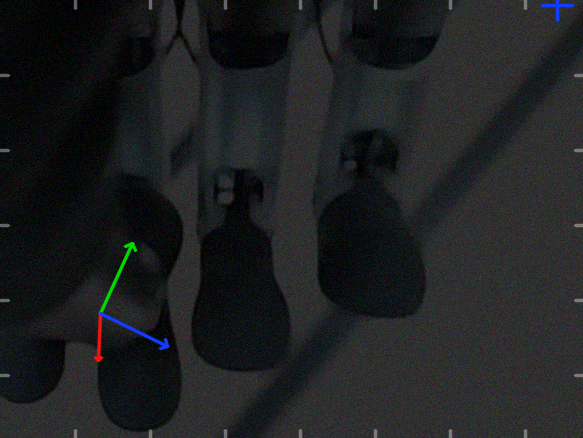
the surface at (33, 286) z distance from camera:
6.7 centimetres
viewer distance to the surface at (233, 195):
13.9 centimetres
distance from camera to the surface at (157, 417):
12.0 centimetres
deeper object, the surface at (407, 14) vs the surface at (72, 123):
The surface at (407, 14)
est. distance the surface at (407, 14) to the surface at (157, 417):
7.4 centimetres
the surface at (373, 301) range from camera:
12.4 centimetres
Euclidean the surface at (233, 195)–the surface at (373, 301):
3.5 centimetres
